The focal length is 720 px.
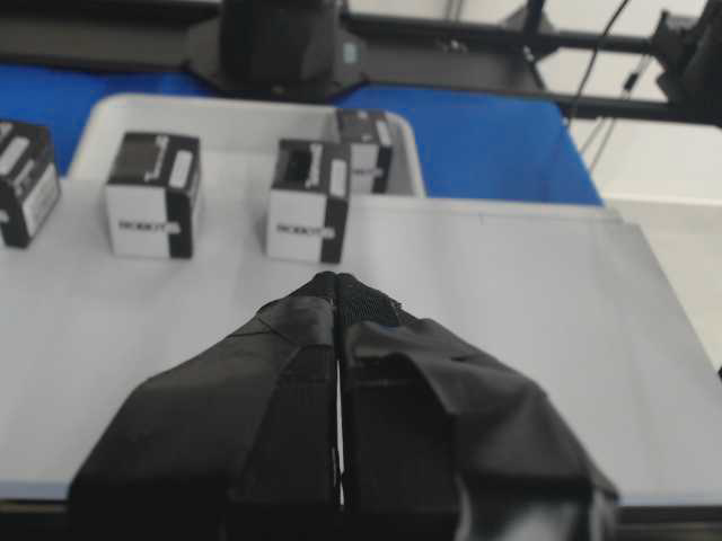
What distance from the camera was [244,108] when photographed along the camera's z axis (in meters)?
0.656

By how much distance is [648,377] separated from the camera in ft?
1.406

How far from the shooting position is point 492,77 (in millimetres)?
848

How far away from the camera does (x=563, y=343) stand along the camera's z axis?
0.442 m

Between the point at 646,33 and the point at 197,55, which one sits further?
the point at 646,33

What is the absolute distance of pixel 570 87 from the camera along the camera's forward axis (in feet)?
6.202

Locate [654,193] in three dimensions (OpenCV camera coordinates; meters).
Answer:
(0.913, -0.215, 2.126)

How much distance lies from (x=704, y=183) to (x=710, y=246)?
0.617 feet

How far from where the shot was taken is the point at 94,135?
0.604m

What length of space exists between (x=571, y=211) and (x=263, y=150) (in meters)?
0.289

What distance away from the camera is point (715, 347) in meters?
1.808

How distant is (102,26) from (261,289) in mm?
517

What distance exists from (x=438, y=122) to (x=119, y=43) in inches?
14.16

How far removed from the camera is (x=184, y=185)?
1.376 feet

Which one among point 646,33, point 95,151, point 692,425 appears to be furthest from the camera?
point 646,33

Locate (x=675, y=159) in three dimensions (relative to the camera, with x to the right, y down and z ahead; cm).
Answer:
(94.0, -30.5, 205.3)

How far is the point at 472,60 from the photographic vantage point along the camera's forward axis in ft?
2.869

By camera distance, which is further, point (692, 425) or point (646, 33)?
point (646, 33)

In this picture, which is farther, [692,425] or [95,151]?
[95,151]

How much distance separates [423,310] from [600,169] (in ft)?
5.860

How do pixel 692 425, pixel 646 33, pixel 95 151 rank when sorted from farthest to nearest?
pixel 646 33 → pixel 95 151 → pixel 692 425

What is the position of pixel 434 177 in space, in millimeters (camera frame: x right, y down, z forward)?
(82, -82, 670)

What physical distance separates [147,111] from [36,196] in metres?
0.230
